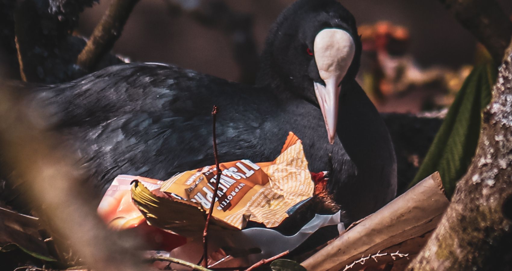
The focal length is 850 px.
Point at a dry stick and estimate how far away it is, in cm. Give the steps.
Pixel: (215, 190)
Endpoints: (206, 265), (216, 107)
Size in the image = √((216 - 206)² + (265 - 107)²) = 158 px
Real size ≈ 7.7 cm
Depth = focal length · real size / size in the image = 850 · 7.7 / 158 = 41.4 cm
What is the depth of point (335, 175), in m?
0.528
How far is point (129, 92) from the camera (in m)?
0.565
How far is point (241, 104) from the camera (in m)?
0.552
